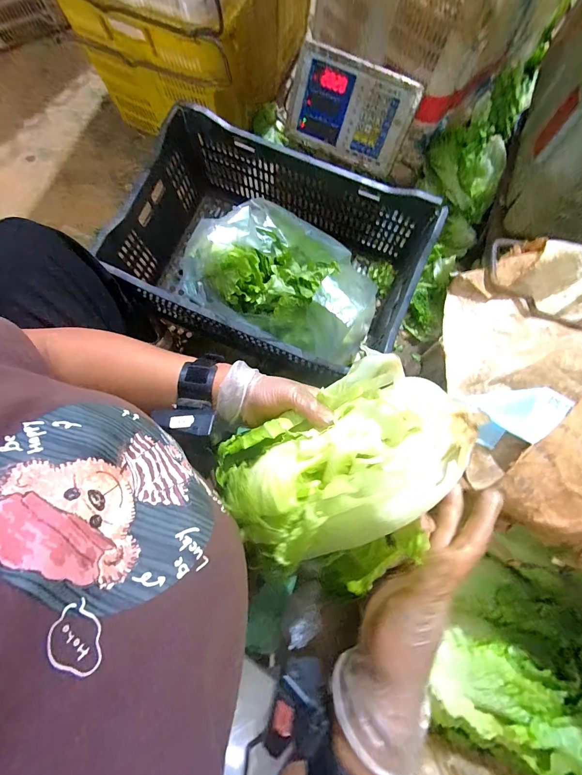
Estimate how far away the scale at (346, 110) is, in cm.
64.8
